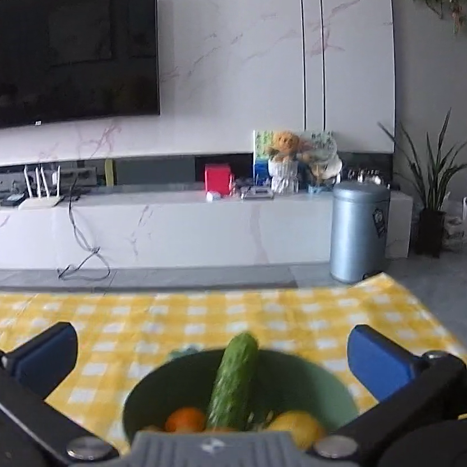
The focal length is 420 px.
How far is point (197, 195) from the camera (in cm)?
197.8
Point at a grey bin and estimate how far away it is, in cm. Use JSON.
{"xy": [359, 204], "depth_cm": 162.4}
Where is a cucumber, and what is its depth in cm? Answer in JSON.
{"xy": [227, 409], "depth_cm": 34.8}
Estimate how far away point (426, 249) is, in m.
1.95
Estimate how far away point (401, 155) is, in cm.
205.1
